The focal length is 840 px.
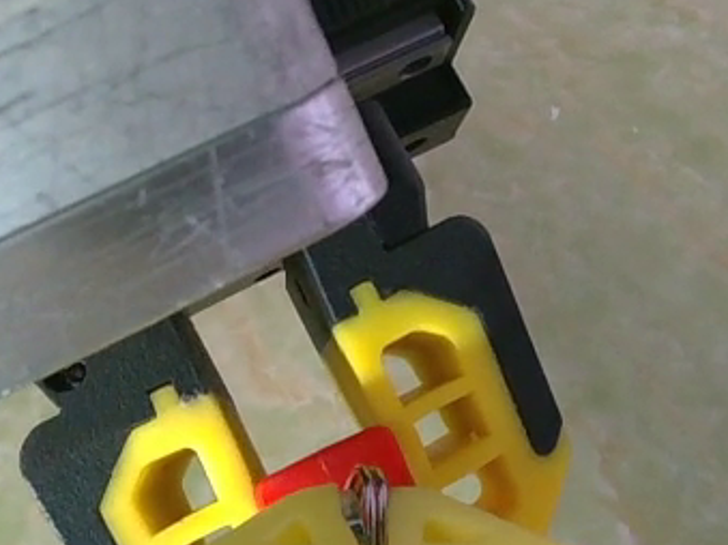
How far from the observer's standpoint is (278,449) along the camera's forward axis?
0.37 m

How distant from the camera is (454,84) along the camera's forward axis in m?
0.15

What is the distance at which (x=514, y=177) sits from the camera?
1.491 feet

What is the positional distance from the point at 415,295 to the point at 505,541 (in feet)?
0.15

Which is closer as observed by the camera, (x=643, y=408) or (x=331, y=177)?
(x=331, y=177)

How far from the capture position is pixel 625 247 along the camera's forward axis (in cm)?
41.6

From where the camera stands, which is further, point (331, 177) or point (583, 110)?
point (583, 110)

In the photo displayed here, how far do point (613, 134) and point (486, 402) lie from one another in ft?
1.23

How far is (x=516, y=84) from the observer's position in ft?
1.64

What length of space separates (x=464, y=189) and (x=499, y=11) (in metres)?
0.16

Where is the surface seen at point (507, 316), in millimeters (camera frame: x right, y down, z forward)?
(21, 6, 124)

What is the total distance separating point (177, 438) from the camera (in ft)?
0.38

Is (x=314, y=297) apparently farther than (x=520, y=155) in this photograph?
No

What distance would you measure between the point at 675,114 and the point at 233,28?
460mm

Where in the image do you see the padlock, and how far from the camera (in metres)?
[312,468], 0.116 metres

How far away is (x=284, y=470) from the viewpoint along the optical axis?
117mm

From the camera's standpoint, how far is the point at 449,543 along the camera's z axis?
0.08 meters

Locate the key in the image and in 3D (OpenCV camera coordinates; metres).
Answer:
(366, 503), at (0.000, 0.024, 0.088)

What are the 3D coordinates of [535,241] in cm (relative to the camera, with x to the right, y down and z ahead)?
(8.7, -1.6, 42.5)
